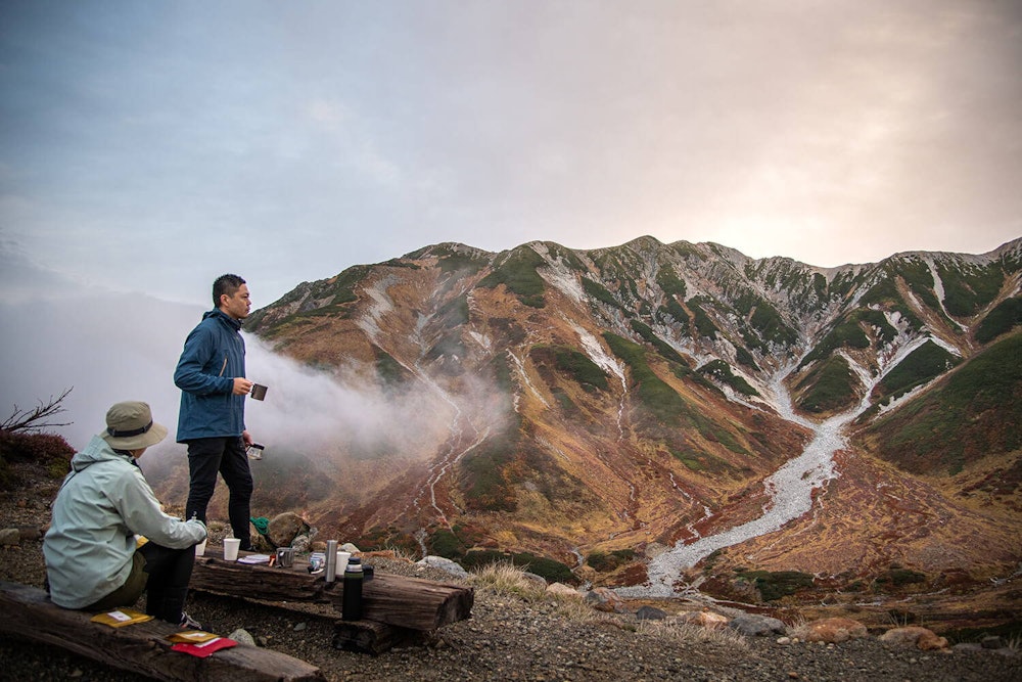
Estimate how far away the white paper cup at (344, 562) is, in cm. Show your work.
Edge pixels: (346, 551), (336, 576)
Real size ≈ 31.7 cm
Size in the image = √((346 − 336)² + (576 − 551)²) = 27 px
Focal length ≈ 510 px
Depth = focal length × real size ÷ size in the image = 510 × 31.7 ÷ 27 = 598.8 cm
